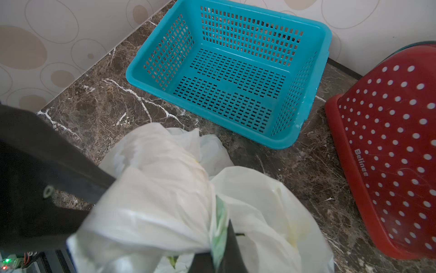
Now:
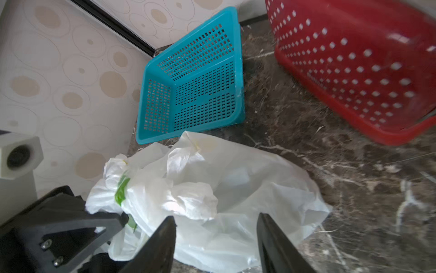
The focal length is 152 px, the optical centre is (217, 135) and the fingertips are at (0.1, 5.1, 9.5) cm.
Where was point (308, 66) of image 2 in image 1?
[362, 143]
